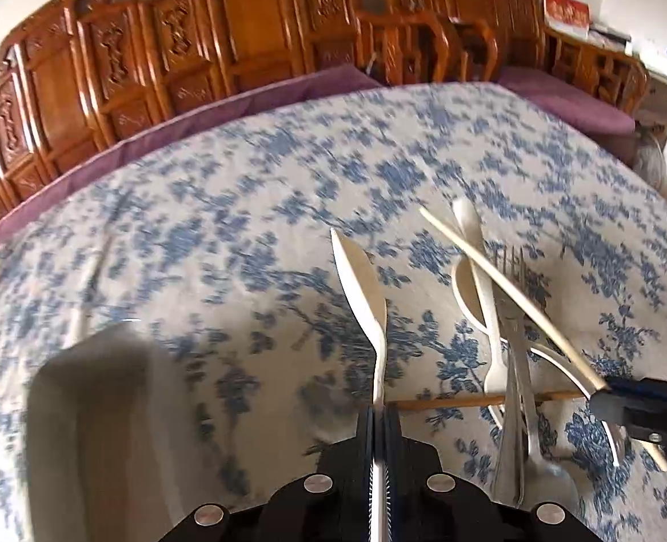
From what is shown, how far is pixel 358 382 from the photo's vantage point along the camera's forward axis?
0.206 m

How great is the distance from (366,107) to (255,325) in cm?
40.9

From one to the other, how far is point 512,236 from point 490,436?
0.592 ft

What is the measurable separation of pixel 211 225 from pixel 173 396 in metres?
0.179

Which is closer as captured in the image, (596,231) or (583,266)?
(583,266)

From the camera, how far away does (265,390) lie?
210 millimetres

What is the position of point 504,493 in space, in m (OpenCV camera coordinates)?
(0.090, 0.117, 0.143)

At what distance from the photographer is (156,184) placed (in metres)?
0.427

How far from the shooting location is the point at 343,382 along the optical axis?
0.208m

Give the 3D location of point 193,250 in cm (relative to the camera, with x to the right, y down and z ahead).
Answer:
(-13.2, -2.2, 31.5)

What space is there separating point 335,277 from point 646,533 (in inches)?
11.41

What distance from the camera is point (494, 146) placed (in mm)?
397

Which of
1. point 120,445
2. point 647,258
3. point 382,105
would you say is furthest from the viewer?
point 382,105

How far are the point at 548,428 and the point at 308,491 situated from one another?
0.170 metres

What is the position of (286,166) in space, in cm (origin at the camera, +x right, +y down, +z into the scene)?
(-5.7, -12.3, 39.6)

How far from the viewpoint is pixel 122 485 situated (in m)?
0.170

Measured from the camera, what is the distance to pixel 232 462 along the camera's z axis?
7.06 inches

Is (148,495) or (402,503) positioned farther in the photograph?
(148,495)

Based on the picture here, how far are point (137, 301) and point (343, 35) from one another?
1124mm

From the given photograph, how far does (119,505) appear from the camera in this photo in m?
0.161

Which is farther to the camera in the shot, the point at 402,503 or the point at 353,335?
the point at 353,335

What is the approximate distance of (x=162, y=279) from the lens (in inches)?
11.59

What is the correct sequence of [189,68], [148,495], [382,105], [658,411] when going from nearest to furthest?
[658,411] → [148,495] → [382,105] → [189,68]
